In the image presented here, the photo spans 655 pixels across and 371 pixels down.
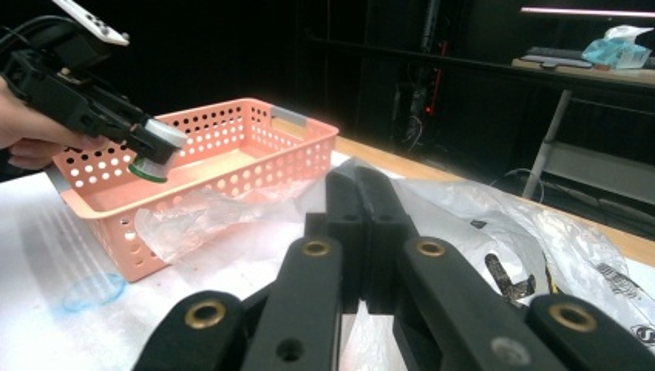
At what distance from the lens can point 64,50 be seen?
0.897 ft

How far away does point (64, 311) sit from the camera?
277 mm

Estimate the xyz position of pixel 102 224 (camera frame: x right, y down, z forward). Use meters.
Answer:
(-0.176, 0.031, 0.262)

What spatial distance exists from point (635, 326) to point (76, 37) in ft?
1.666

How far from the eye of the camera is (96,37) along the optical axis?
28.7cm

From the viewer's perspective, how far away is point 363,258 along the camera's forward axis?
0.085 metres

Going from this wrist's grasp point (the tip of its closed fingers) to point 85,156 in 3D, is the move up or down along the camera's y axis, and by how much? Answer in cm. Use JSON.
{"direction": "up", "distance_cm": 4.2}

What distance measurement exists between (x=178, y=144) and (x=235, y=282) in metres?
0.150

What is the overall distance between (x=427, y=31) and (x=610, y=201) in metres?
1.308

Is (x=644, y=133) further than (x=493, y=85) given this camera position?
No

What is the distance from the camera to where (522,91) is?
1.647 metres

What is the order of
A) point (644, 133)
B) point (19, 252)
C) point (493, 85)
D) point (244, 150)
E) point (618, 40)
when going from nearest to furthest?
point (19, 252)
point (244, 150)
point (618, 40)
point (644, 133)
point (493, 85)

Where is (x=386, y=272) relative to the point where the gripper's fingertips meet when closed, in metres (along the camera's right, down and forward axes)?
(0.006, 0.015, -0.030)

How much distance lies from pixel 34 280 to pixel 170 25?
1.152m

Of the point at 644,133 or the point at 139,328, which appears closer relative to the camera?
the point at 139,328

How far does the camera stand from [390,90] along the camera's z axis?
1813 mm

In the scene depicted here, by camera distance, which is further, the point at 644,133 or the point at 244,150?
the point at 644,133

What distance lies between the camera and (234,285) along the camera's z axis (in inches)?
12.02

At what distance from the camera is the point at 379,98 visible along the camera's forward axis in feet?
5.764

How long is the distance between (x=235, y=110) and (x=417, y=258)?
1.727ft

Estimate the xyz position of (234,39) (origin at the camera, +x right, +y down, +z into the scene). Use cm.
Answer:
(-40.1, -62.9, 144.3)

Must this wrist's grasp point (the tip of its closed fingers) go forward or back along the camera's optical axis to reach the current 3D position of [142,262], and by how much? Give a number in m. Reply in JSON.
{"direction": "forward", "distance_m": 0.188}

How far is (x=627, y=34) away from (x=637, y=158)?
578 mm

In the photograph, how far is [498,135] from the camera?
179.5cm

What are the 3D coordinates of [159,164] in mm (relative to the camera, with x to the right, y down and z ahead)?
(-166, -20, 332)

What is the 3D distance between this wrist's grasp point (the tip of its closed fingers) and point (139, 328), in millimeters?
243

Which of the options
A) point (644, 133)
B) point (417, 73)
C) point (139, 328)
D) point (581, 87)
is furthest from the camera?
point (417, 73)
